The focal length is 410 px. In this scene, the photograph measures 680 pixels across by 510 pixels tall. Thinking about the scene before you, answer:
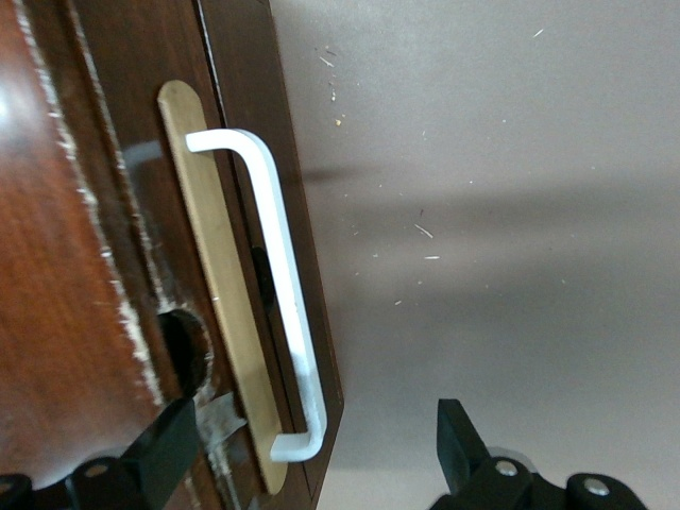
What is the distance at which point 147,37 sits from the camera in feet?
0.486

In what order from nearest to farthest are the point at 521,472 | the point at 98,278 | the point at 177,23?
the point at 521,472
the point at 98,278
the point at 177,23

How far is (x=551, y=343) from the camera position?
330 mm

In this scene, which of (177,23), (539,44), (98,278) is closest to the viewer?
(98,278)

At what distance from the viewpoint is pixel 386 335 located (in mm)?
355

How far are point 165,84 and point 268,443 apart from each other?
0.168 metres

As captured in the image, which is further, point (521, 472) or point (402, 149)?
point (402, 149)

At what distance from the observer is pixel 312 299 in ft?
1.045

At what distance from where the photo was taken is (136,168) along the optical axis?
13.7 centimetres

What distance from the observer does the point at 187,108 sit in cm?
16.5

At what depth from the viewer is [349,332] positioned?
36.0 cm

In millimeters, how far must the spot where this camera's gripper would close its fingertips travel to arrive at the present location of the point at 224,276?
70

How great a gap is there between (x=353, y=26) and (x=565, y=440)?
377mm

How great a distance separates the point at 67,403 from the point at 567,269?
0.317 m

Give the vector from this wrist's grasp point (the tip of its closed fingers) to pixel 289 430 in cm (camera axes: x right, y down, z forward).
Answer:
(-2.0, 3.4, 6.5)

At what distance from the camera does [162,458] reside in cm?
12.3

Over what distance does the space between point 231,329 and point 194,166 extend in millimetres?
71

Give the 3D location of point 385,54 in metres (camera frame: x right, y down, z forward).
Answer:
(0.029, -0.142, 0.283)

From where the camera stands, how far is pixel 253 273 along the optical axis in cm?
20.7

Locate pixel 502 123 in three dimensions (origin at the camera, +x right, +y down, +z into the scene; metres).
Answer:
(0.110, -0.094, 0.284)

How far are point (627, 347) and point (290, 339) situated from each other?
28.4 cm

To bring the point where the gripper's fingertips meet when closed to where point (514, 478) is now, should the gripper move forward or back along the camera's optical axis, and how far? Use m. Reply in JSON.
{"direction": "back", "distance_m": 0.064}

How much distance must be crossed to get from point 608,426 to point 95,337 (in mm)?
388

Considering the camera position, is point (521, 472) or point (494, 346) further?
point (494, 346)

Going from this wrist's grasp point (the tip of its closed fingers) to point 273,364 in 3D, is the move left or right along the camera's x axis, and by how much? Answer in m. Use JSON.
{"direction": "left", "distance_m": 0.027}

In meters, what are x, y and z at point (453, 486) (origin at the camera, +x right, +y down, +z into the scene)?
(0.034, 0.070, 0.126)
